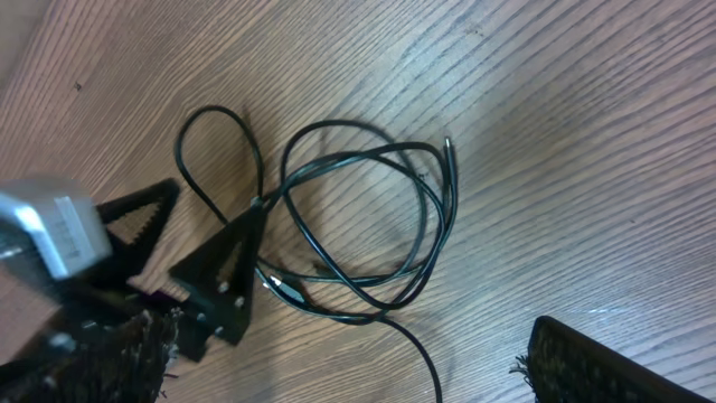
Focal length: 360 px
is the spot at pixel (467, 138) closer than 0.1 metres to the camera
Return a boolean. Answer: False
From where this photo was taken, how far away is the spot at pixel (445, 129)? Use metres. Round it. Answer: It's 0.27 metres away.
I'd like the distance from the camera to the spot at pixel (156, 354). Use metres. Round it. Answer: Its depth is about 0.09 metres.
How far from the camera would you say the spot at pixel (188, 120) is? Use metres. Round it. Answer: It's 0.34 metres away.
